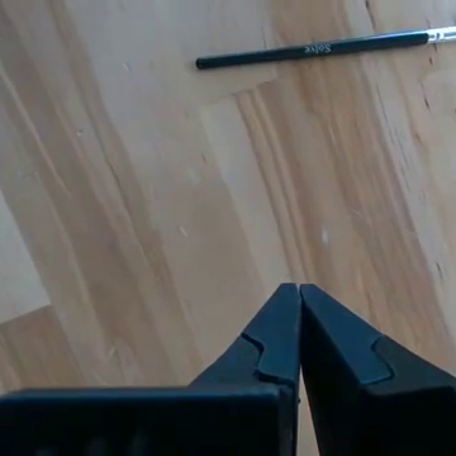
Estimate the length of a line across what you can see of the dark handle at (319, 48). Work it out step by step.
Actual span ~ 10.6 cm
Endpoints: (196, 63), (428, 36)
Apparent span = sqrt((428 - 196)**2 + (63 - 36)**2) = 234 px
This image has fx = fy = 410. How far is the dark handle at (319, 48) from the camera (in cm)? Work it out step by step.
Depth = focal length * actual span / apparent span = 410 * 10.6 / 234 = 18.6 cm
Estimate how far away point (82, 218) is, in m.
0.174
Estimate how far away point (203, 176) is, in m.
0.180
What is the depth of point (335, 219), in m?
0.189
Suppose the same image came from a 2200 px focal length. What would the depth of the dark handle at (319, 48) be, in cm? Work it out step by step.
Depth = focal length * actual span / apparent span = 2200 * 10.6 / 234 = 99.7 cm
